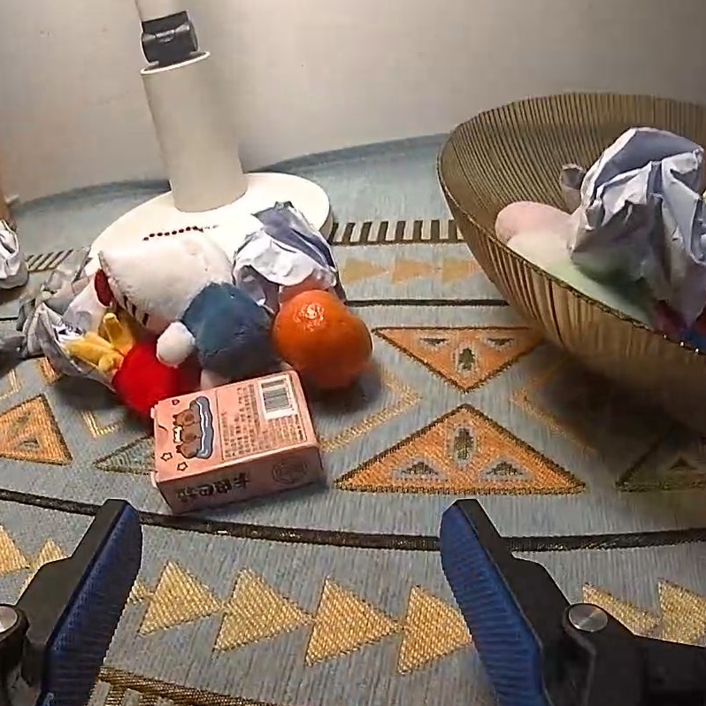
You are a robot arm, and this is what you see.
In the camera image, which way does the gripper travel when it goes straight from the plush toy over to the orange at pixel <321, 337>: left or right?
right
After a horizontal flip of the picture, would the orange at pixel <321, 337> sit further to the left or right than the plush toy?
left
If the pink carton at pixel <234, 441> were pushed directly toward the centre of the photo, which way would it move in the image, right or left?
right
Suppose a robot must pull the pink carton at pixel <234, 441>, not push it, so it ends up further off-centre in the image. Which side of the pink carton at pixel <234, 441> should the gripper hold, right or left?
left
